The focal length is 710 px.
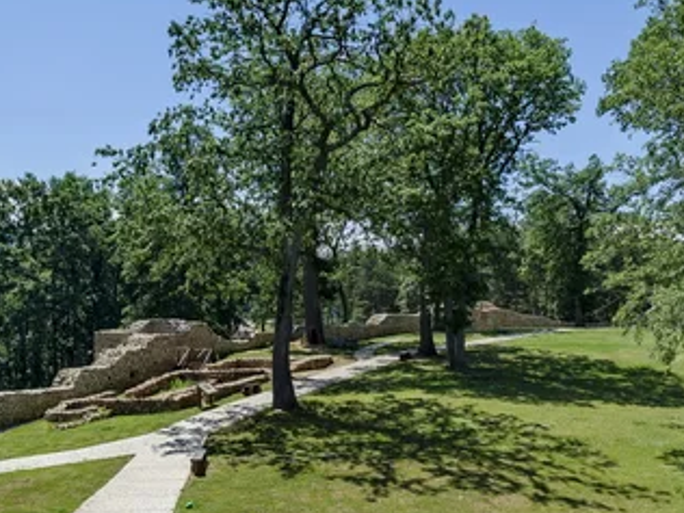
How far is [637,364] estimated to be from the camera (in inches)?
1376

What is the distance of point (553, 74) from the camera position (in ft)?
110

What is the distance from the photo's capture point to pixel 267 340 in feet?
140

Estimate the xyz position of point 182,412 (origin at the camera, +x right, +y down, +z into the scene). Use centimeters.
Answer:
(-590, 579, 2597)

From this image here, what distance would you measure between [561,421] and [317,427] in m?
8.35

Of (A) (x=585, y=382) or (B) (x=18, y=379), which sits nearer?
(A) (x=585, y=382)

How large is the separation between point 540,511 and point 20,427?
1965 centimetres

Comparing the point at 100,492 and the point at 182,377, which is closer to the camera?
the point at 100,492

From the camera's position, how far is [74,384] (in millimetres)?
28833

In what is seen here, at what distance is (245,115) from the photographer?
24245 mm

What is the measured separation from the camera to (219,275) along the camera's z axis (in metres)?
25.9

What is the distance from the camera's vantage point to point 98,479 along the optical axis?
17513mm

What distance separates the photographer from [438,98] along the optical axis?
3282 cm

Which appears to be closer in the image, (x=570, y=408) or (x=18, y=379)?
(x=570, y=408)

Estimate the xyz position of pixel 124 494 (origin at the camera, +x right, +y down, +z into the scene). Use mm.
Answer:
(-5027, 5501, 16062)

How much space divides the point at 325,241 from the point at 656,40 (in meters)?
14.1

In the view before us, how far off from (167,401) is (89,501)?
425 inches

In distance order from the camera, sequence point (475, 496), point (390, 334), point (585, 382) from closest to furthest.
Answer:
point (475, 496)
point (585, 382)
point (390, 334)

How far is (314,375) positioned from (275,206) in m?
11.7

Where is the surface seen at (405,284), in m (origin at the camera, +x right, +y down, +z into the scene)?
(2.89, 1.31, 32.36)

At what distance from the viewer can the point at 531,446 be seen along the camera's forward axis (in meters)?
20.6

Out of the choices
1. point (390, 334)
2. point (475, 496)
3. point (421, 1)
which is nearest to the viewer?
point (475, 496)

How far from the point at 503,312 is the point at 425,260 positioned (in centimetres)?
3360
